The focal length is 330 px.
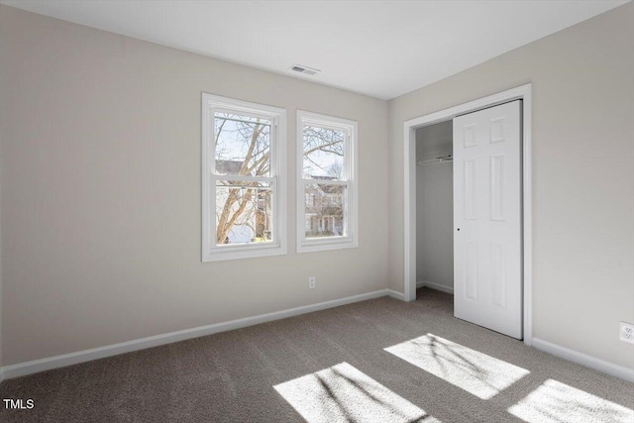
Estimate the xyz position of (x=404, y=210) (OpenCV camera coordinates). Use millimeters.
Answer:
(1100, -12, 4141)

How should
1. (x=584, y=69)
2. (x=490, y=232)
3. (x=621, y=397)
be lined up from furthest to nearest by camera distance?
(x=490, y=232) → (x=584, y=69) → (x=621, y=397)

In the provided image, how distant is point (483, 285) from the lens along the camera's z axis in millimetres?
3281

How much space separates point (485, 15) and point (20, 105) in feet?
11.2

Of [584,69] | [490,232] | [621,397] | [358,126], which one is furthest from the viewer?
[358,126]

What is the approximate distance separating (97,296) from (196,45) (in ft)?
7.35

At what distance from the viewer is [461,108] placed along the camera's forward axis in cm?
342

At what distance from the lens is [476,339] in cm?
298

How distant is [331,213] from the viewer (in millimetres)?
4004

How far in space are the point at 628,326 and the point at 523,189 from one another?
122 centimetres

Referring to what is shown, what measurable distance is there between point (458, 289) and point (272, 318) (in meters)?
1.99

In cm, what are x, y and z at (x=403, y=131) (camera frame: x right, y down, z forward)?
(108, -100, 412)

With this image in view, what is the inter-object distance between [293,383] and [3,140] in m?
2.62

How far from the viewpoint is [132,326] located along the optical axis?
2.74 metres

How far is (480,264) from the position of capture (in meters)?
3.32

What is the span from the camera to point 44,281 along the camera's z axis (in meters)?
2.42

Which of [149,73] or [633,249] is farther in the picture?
[149,73]

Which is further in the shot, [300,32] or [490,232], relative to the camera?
[490,232]

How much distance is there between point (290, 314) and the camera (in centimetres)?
357

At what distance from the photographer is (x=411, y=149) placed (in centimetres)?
410

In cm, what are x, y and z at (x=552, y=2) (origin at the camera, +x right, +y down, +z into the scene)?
(163, -145, 229)

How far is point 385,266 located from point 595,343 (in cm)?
227

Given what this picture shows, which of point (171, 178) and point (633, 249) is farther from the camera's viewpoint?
point (171, 178)
